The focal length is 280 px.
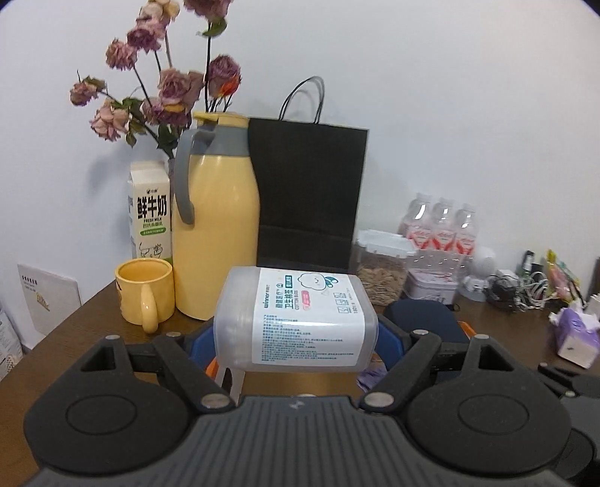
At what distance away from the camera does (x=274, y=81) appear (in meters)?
0.528

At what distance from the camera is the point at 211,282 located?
15.66 inches

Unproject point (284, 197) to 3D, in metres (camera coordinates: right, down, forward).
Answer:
(-0.026, -0.097, 0.506)

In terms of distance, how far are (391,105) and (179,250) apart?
0.517 m

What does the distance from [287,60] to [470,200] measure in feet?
1.773

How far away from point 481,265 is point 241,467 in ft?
2.301

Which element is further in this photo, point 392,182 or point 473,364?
point 392,182

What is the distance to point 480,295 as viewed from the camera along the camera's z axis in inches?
23.68

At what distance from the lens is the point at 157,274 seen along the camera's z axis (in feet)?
1.369

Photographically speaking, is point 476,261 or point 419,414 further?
point 476,261

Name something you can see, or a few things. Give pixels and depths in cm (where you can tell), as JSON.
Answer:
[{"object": "clear plastic cotton-bud box", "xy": [296, 318]}, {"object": "yellow thermos jug", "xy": [218, 225], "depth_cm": 37.5}, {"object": "yellow mug", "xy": [144, 296], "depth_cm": 33.4}, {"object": "black paper bag", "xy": [311, 195], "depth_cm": 49.9}, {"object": "brown bench", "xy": [86, 326], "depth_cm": 33.1}, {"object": "milk carton", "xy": [150, 210], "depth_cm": 45.2}]

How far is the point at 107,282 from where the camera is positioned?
0.702m

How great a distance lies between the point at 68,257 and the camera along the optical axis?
685 mm

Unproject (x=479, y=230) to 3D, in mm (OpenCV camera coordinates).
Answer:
(464, -52, 608)

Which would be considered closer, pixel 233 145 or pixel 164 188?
pixel 233 145

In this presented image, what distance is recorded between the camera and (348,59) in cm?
50.3

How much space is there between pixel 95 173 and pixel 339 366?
0.801 m

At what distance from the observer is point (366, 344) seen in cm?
11.8
